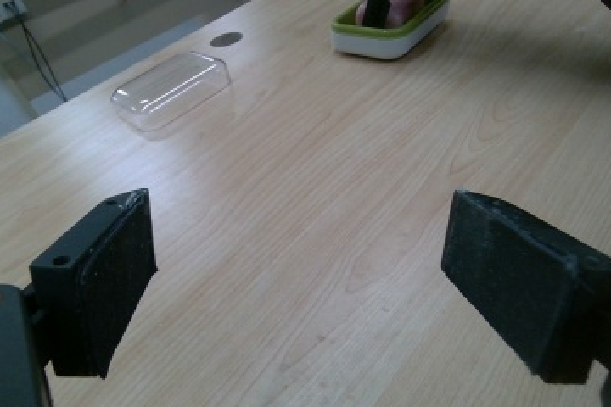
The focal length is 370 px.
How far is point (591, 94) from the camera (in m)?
0.298
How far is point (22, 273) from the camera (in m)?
0.302
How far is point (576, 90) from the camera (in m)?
0.305
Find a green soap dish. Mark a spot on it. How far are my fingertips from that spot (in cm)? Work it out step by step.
Where the fingertips would meet: pixel (294, 224), depth ≈ 11.2 cm
Green soap dish: pixel (377, 43), depth ≈ 38.1 cm
Ahead = object depth - fingertip depth = 38.1 - 11.2 = 26.9 cm
Right of the fingertips ≈ 11.2 cm
Down from the fingertips ≈ -17.3 cm
Distance = √(ahead² + right² + down²) = √(26.9² + 11.2² + (-17.3)²) = 33.9 cm
